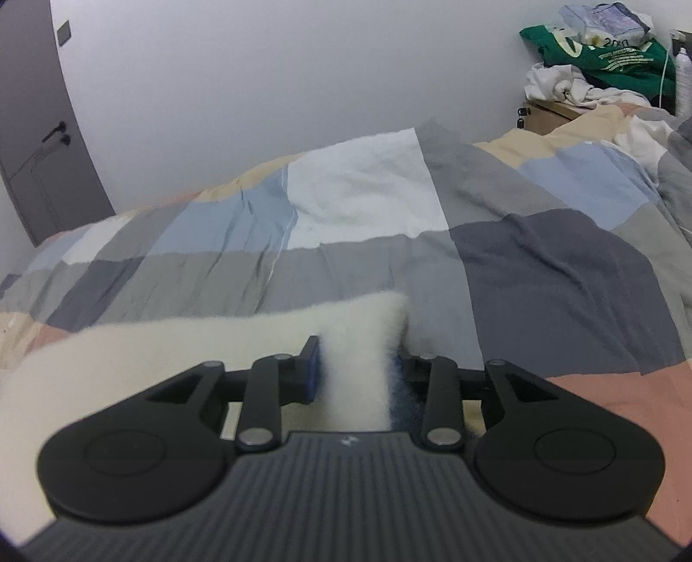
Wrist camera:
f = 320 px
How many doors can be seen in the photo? There is one door.
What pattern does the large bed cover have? Multicoloured patchwork blocks
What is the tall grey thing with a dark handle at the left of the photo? A door
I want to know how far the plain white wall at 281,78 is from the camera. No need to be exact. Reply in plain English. Roughly 33 inches from the viewpoint.
